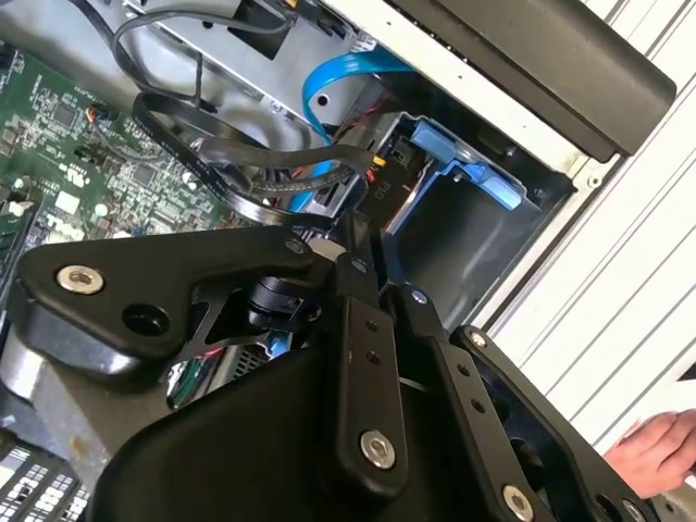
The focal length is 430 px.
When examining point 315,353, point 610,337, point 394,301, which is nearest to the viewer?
point 315,353

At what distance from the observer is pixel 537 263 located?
0.165 m

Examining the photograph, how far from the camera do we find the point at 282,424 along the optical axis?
0.233ft

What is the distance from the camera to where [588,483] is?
82 mm

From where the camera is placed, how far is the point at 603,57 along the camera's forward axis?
0.141m

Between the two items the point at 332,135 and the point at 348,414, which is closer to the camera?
the point at 348,414

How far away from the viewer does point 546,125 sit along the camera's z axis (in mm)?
145

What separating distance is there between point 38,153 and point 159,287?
27.7 centimetres

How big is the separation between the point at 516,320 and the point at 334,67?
286 mm

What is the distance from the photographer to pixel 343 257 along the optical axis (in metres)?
0.123

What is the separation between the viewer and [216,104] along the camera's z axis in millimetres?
285

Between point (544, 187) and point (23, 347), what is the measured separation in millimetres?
163

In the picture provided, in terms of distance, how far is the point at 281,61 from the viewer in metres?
0.199

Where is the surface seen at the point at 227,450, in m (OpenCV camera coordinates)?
(-0.017, 0.028, 0.063)

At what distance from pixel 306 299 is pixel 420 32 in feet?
0.301

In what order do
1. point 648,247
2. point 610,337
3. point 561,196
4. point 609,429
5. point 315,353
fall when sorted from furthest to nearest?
point 609,429 > point 610,337 > point 648,247 > point 561,196 > point 315,353

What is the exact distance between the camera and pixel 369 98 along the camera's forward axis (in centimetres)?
19.1

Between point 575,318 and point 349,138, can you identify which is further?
point 575,318

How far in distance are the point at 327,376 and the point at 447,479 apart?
2.7 centimetres

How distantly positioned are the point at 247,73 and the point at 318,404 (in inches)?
6.76

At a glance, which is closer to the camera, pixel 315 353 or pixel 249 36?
pixel 315 353

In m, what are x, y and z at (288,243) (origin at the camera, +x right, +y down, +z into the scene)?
(-0.015, -0.004, 0.114)

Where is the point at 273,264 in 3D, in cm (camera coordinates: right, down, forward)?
(-1.7, 0.1, 10.3)
